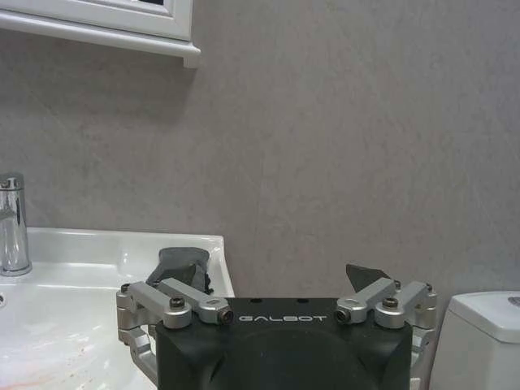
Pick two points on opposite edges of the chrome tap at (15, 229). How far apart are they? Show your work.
Real span ≈ 19.2 cm
Opposite edges: (15, 173), (15, 275)
Apparent span = 275 - 173 = 102 px
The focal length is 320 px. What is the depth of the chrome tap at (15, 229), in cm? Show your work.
Distance from the camera = focal length * real span / apparent span = 320 * 19.2 / 102 = 60.2 cm
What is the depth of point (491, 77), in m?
0.795
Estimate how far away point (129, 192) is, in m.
0.672
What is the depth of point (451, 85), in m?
0.778
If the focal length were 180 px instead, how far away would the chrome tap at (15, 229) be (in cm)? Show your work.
Distance from the camera = focal length * real span / apparent span = 180 * 19.2 / 102 = 33.9 cm
